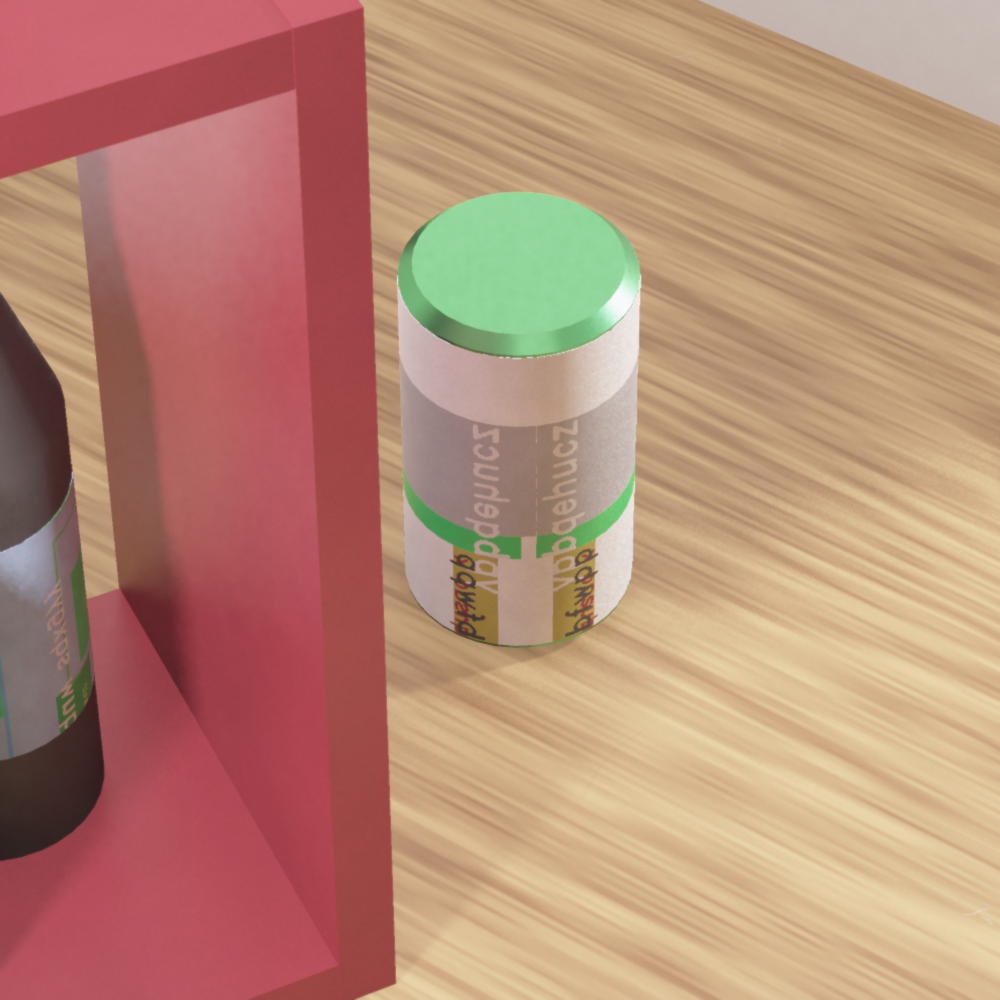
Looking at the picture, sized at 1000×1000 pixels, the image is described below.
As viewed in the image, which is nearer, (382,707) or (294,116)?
(294,116)

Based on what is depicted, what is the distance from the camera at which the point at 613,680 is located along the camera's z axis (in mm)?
1155

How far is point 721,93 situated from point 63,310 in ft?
0.770

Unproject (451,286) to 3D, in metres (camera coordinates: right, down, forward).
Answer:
(-0.013, -0.057, 1.091)

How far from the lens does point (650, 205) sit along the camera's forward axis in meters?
1.301

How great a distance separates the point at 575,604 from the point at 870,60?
0.344 m

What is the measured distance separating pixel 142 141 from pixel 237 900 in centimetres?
21.7

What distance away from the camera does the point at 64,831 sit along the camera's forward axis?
42.95 inches

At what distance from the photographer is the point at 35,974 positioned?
3.476 feet

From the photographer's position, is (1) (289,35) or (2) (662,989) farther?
(2) (662,989)

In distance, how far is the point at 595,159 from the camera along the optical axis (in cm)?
131.7

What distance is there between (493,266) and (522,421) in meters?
0.043

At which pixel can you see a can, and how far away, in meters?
[518,417], 1.094 meters

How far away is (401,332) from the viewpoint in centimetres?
110.6

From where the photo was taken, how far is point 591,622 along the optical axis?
1161 mm

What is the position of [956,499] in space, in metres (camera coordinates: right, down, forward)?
(0.136, 0.000, 1.206)

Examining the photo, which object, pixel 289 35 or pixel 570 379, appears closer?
pixel 289 35

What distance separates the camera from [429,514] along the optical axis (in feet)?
3.728
